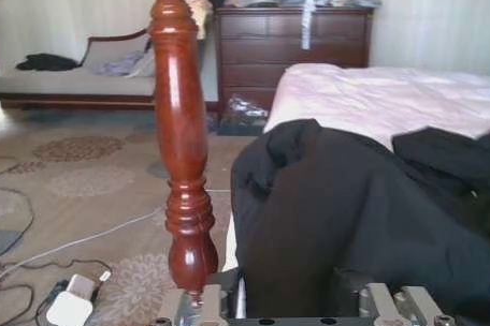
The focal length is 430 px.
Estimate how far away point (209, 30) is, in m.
3.18
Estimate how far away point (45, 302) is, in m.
1.33
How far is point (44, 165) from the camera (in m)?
2.54
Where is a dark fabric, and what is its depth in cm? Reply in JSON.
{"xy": [35, 61], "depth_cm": 366.3}
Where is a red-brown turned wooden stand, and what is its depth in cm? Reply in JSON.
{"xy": [182, 115], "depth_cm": 79.0}
